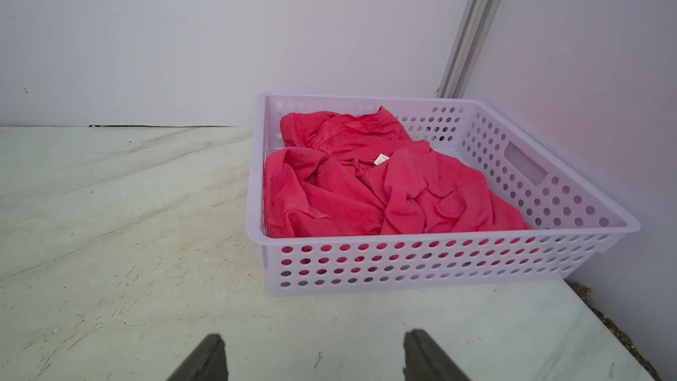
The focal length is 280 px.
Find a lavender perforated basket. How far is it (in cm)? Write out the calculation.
Pixel: (435, 265)
Edges: (247, 194), (619, 204)
Size in pixels = sqrt((619 - 247)**2 + (204 - 194)**2) = 372 px
Physical size ~ 34.0 cm
Depth = focal length * physical size / size in pixels = 280 * 34.0 / 372 = 25.6 cm
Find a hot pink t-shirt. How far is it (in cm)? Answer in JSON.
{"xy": [371, 178], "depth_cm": 32.8}
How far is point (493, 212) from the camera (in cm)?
33.1
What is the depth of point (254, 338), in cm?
22.4
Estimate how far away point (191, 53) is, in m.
0.397
